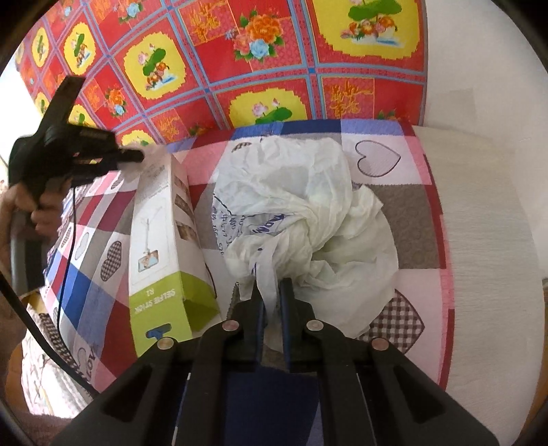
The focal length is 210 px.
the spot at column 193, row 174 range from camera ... 0.235 metres
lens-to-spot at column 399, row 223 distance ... 0.146 metres
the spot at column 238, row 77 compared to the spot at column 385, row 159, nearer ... The spot at column 385, row 159
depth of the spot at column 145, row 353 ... 0.059 metres
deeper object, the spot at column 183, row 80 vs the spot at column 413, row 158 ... The spot at column 183, row 80
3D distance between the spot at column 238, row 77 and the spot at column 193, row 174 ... 0.139 metres
